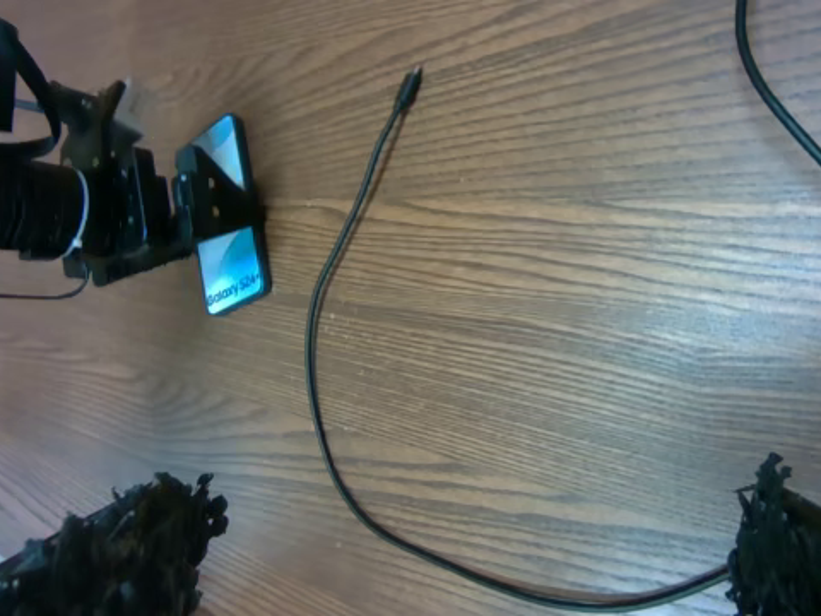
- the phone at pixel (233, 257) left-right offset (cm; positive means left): 19.7
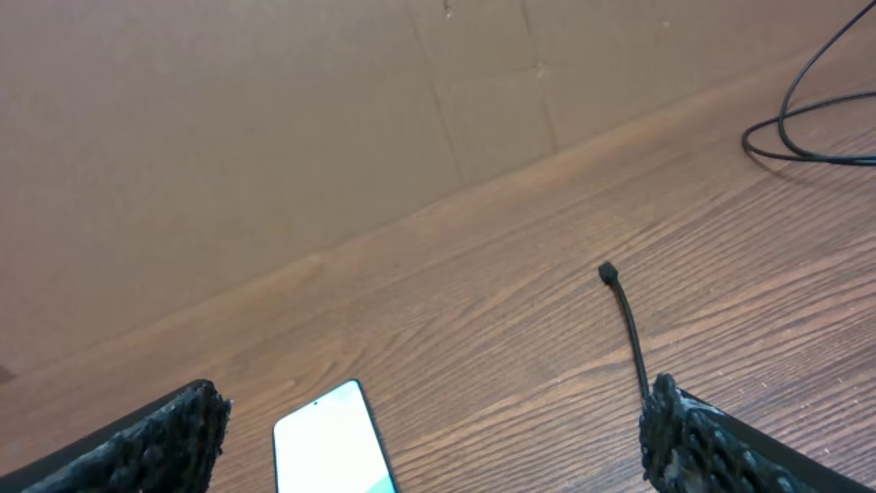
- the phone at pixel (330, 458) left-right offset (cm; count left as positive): 7.3
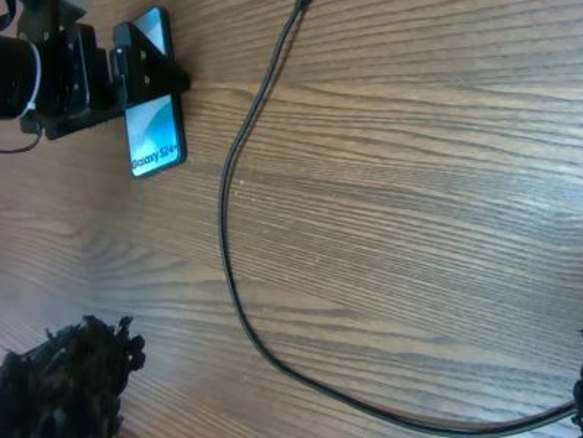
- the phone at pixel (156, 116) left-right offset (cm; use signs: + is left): 19.4
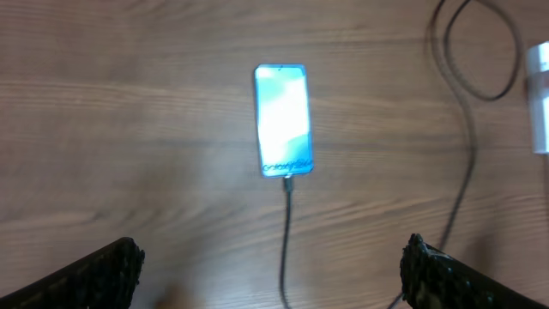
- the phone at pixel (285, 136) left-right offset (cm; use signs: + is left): -1.4
